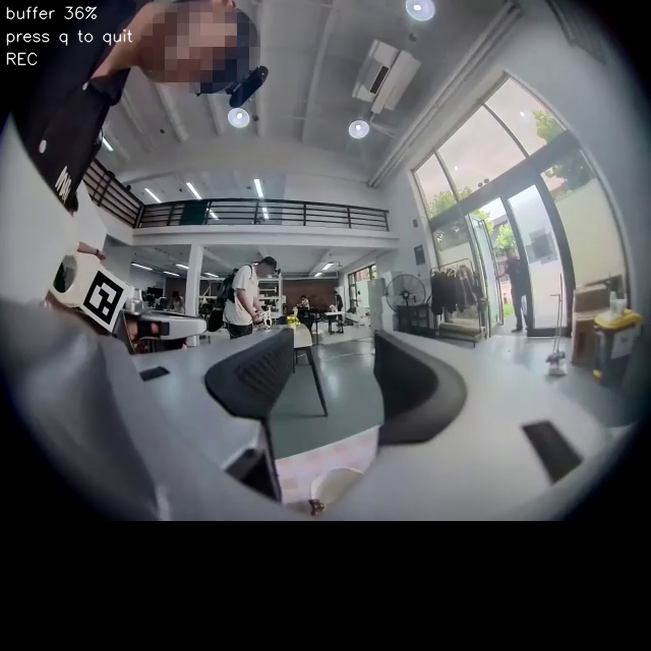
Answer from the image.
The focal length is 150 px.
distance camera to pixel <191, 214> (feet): 11.2
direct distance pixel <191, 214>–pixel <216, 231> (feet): 4.4
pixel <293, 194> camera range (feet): 14.5
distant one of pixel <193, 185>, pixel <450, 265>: pixel <193, 185>
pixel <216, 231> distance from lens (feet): 10.5
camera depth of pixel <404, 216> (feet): 13.6
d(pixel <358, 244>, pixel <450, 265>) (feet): 7.6
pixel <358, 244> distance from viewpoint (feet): 13.4
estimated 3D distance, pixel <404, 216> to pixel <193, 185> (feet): 27.7
